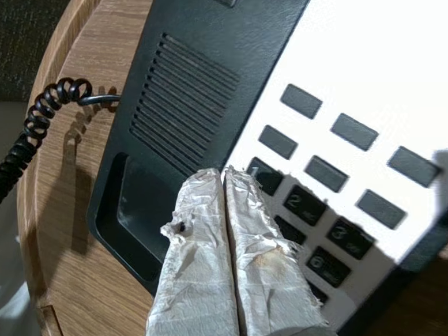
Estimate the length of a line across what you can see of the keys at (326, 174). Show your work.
Real size ~ 1.4 cm
Opposite edges: (309, 163), (342, 184)
Apparent size = sqrt((342 - 309)**2 + (184 - 163)**2) = 39 px
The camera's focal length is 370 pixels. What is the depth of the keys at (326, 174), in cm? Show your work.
Distance from the camera = focal length * real size / apparent size = 370 * 1.4 / 39 = 13.3 cm
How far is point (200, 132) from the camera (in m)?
0.163
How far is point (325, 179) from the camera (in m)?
0.134
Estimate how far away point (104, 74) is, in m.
0.232
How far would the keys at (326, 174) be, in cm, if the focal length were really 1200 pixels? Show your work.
Distance from the camera = focal length * real size / apparent size = 1200 * 1.4 / 39 = 43.1 cm
